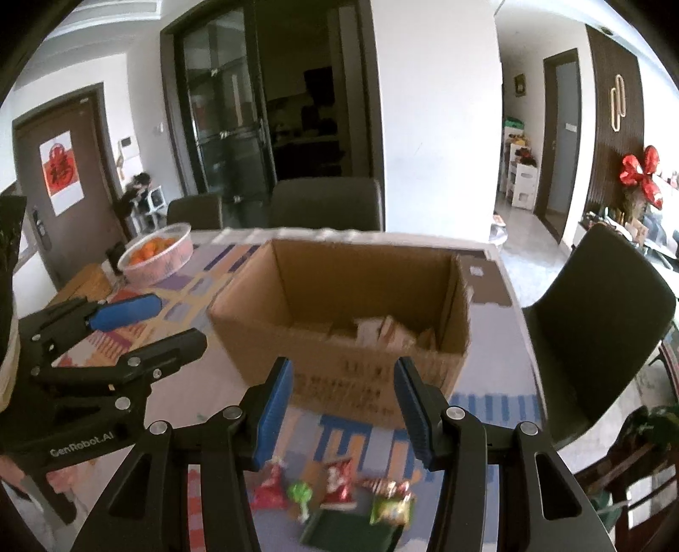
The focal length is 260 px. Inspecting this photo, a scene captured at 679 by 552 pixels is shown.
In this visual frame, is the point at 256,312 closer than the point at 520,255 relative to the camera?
Yes

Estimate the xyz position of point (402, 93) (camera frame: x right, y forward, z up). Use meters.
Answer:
(0.280, 0.959, 0.945)

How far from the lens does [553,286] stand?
585mm

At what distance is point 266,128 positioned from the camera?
1.34 m

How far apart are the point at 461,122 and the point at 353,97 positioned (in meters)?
0.61

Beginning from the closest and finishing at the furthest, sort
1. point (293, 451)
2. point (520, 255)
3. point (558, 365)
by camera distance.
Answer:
1. point (293, 451)
2. point (558, 365)
3. point (520, 255)

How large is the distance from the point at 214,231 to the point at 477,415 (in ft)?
2.90

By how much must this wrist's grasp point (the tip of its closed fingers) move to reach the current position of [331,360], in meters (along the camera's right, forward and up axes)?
(-0.010, 0.069, -0.016)

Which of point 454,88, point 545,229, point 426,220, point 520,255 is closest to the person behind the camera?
point 454,88

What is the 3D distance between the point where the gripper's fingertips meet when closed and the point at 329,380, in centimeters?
10.2

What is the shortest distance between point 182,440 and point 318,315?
0.33 m

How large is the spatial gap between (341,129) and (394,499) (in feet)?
5.56

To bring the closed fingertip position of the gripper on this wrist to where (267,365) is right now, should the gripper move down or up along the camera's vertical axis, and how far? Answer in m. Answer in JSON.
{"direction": "down", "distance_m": 0.035}

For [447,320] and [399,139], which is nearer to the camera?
[447,320]

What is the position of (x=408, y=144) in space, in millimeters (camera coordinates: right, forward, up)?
(323, 1121, 733)

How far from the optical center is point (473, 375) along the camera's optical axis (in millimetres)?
308

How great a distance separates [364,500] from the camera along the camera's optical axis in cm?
20.3

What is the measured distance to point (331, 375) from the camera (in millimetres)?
214

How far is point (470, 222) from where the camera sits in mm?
1271

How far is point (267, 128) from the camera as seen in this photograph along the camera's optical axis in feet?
4.44

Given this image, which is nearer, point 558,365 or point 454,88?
point 558,365

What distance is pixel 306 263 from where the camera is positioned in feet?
1.09

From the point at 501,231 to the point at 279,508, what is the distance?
205.9 centimetres

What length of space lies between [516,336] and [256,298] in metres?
0.39

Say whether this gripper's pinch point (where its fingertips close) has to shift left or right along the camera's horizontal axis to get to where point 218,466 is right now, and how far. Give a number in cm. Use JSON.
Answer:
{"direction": "left", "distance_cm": 3.3}

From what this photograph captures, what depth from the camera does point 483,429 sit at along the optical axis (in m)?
0.06

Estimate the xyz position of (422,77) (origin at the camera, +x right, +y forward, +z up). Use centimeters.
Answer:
(37.3, 87.7, 100.4)
